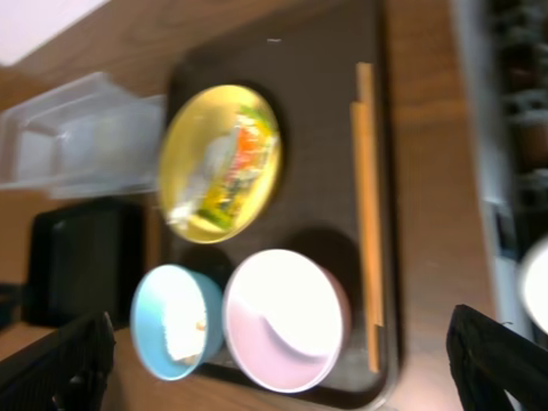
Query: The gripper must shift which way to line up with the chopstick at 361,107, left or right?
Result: right
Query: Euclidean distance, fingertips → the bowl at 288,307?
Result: 27.2 centimeters
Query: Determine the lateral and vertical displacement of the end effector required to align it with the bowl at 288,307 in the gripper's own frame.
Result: 1.3 centimeters to the right, then 16.9 centimeters down
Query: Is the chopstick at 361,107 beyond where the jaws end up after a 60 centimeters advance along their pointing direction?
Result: no
